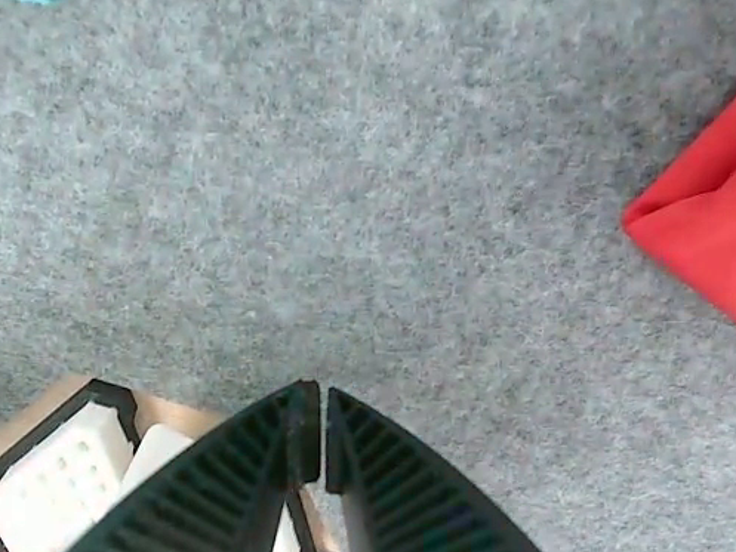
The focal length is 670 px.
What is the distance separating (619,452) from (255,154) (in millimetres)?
159

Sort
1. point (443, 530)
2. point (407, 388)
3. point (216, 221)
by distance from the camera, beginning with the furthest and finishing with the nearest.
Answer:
point (407, 388) → point (216, 221) → point (443, 530)

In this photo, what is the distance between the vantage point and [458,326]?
21.3 centimetres

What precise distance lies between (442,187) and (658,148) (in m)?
0.061

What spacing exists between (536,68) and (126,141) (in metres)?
0.115

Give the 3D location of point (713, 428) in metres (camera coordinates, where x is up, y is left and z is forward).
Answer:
(-0.052, -0.117, 0.227)

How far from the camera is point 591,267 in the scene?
0.203m

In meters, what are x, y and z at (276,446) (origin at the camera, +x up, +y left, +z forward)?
(-0.029, 0.016, 0.113)

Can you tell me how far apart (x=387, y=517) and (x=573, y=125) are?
129mm

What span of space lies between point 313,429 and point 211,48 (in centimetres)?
11.1

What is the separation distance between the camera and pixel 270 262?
0.675 feet

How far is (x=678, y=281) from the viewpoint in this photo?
205 millimetres

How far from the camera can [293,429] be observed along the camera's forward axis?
0.118m

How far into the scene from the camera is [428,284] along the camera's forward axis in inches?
8.16

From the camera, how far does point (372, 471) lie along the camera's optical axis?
0.109 metres

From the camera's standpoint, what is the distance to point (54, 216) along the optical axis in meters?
0.202

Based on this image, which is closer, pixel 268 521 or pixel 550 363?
pixel 268 521

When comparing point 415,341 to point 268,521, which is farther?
point 415,341

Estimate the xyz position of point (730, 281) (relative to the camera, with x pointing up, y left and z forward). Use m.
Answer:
(-0.002, -0.101, 0.186)

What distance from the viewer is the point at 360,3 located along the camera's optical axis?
0.175 m

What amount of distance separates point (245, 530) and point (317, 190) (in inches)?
4.69

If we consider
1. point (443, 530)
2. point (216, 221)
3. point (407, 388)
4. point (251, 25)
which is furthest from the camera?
point (407, 388)
